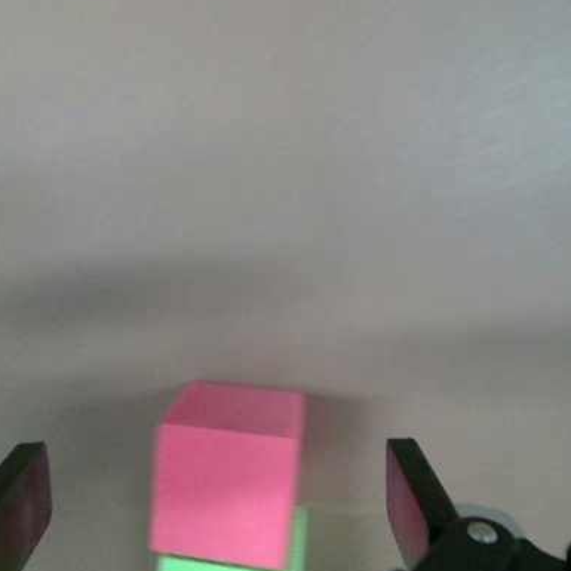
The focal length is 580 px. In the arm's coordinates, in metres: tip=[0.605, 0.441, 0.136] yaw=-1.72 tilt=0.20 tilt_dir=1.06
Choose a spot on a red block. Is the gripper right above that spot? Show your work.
Red block: at (227, 470)
Spot straight below the gripper: (281, 342)
Gap right in the picture ≈ -0.015 m
Gap up in the picture ≈ -0.041 m
Picture right, in the arm's axes = (cos(yaw), sin(yaw)) = (cos(-1.72), sin(-1.72)) = (-0.149, -0.989)
Picture up, in the arm's axes = (-sin(yaw), cos(yaw)) = (0.989, -0.149)
Move = gap right * picture right + gap up * picture up = -0.015 * (-0.149, -0.989) + (-0.041) * (0.989, -0.149) = (-0.038, 0.021) m
Goal = tip + move = (0.605, 0.441) + (-0.038, 0.021) = (0.567, 0.462) m
Length of the move = sqrt((-0.038)^2 + 0.021^2) = 0.043 m
Lined up (within 0.02 m)? 0.043 >= 0.02, so no
